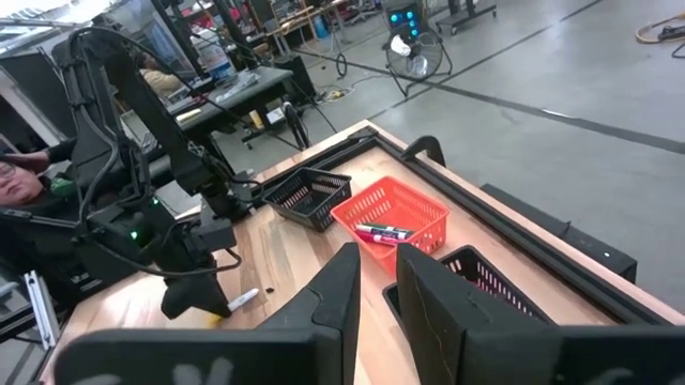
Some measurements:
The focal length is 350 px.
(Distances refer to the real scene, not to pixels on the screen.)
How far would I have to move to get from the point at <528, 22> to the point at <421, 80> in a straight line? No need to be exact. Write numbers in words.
one hundred forty-six centimetres
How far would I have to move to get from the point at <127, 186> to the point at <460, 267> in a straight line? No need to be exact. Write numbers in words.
forty centimetres
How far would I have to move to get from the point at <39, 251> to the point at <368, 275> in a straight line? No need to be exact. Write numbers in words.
sixty-four centimetres
